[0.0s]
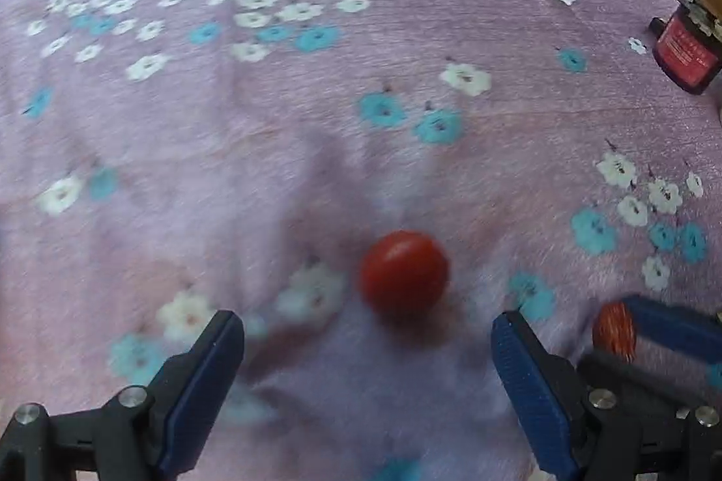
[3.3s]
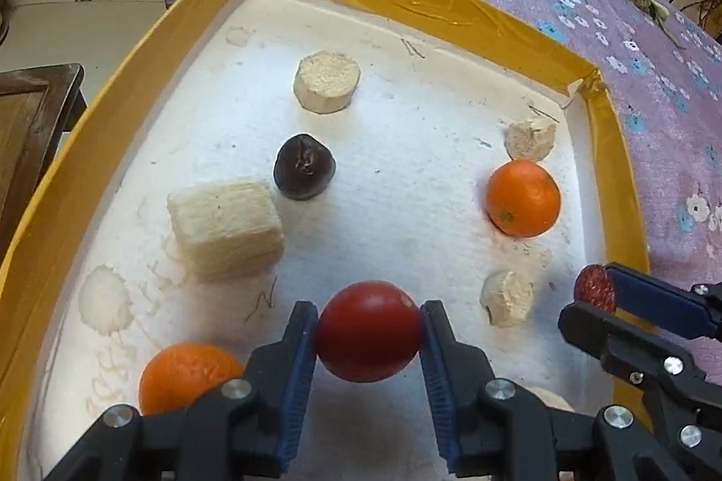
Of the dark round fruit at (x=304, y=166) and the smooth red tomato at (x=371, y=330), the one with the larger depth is the dark round fruit.
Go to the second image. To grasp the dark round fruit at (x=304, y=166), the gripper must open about 23 millimetres.
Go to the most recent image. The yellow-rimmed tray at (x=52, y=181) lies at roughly 92 millimetres from the camera.
